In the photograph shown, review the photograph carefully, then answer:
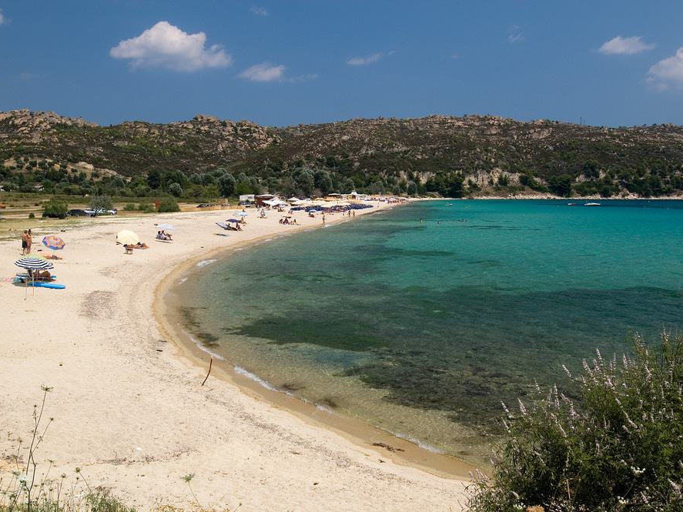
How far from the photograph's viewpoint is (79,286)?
66.7 feet

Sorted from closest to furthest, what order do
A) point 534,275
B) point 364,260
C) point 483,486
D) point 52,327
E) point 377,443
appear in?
point 483,486
point 377,443
point 52,327
point 534,275
point 364,260

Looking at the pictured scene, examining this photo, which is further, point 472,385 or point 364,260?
point 364,260

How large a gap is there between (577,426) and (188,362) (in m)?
10.2

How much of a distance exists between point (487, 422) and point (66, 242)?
89.0 feet

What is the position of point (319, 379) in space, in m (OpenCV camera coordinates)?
(-0.53, 2.96, 12.56)

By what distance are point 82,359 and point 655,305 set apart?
20205mm

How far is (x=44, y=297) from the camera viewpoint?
18.1 meters

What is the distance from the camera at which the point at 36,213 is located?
168ft

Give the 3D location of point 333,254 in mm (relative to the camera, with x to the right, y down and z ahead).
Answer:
(-568, -100, 36248)

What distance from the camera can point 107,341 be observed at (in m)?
14.1

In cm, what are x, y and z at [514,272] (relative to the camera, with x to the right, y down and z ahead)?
(968, 91, 2912)

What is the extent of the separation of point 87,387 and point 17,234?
86.4ft

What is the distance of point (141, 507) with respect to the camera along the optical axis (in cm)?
628

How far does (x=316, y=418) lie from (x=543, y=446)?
5997mm

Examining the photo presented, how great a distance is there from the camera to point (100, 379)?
11.2m

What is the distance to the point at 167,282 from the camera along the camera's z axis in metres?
24.4

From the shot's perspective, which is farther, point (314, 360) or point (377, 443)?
point (314, 360)

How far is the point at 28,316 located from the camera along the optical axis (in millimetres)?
15576

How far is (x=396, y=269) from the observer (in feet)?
99.4

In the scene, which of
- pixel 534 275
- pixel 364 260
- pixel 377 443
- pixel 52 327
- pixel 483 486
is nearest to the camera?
pixel 483 486

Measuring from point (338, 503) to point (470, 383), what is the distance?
6.04 m

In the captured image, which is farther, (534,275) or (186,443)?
(534,275)
